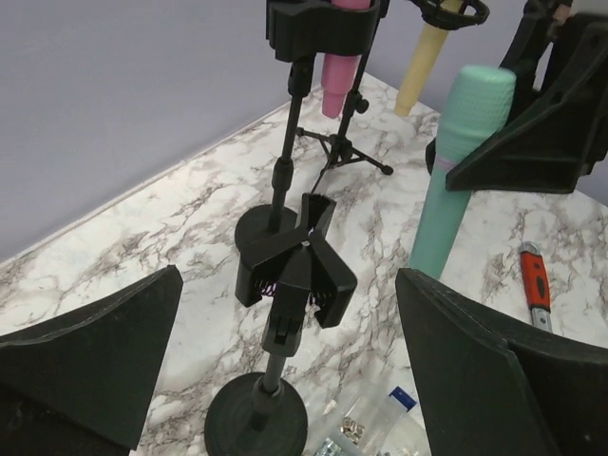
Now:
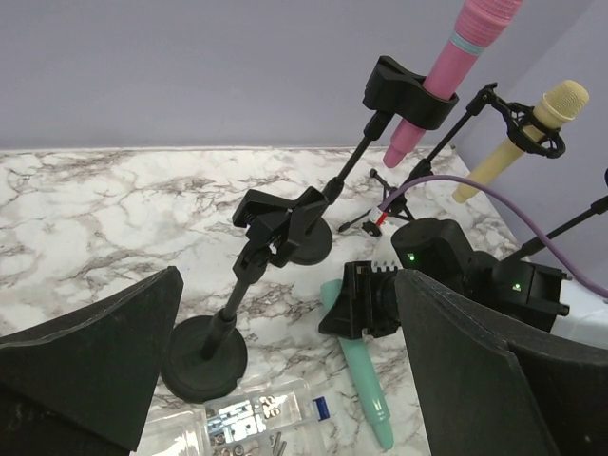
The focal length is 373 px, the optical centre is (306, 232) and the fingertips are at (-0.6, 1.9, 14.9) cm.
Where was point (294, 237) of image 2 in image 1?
[341, 278]
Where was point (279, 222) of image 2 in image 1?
[308, 271]
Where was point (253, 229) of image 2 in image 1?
[279, 299]
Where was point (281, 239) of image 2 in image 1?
[325, 292]
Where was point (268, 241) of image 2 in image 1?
[307, 305]
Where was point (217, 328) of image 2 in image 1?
[266, 405]
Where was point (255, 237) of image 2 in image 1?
[286, 307]
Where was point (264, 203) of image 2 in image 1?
[273, 257]
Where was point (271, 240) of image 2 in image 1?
[312, 299]
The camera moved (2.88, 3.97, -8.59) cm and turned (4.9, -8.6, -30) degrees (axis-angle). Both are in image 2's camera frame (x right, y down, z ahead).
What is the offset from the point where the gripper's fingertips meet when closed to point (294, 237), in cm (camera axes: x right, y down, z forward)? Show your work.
In image 1: (341, 278)
Lens distortion: small
With the camera's turn undone = (341, 278) rotated by (-4.9, 8.6, 30) degrees = (360, 337)
Parallax in y = 337 - 237 = 100 px
Pixels from centre = 337 - 232 = 105 px
Depth = (focal length × move down - pixels from centre × move ahead) / parallax = (373 × 3.97 - 105 × (-8.59)) / 100 = (1480.81 - (-901.95)) / 100 = 2382.76 / 100 = 23.8 cm
Right of the camera = (x - centre x) × depth / focal length = (294 - 306) × 23.8 / 373 = -0.8 cm
Down from the camera = (y - centre y) × depth / focal length = (237 - 232) × 23.8 / 373 = 0.3 cm
Offset = (right, down, depth) - fingertips = (-0.8, 0.3, 23.8) - (-0.6, 1.9, 14.9) = (-0.2, -1.6, 8.9) cm
Would the fingertips close on that exact spot? no
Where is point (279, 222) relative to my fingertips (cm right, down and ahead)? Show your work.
In image 1: (308, 271)
Lens distortion: small
With the camera's turn undone = (308, 271) rotated by (-4.9, 8.6, 30) degrees = (334, 313)
Parallax in y = 313 - 222 = 91 px
Pixels from centre = 313 - 232 = 81 px
Depth = (focal length × move down - pixels from centre × move ahead) / parallax = (373 × 3.97 - 81 × (-8.59)) / 91 = (1480.81 - (-695.79)) / 91 = 2176.6 / 91 = 23.9 cm
Right of the camera = (x - centre x) × depth / focal length = (279 - 306) × 23.9 / 373 = -1.7 cm
Down from the camera = (y - centre y) × depth / focal length = (222 - 232) × 23.9 / 373 = -0.6 cm
Offset = (right, down, depth) - fingertips = (-1.7, -0.6, 23.9) - (-0.6, 1.9, 14.9) = (-1.1, -2.5, 9.0) cm
Would the fingertips close on that exact spot? no
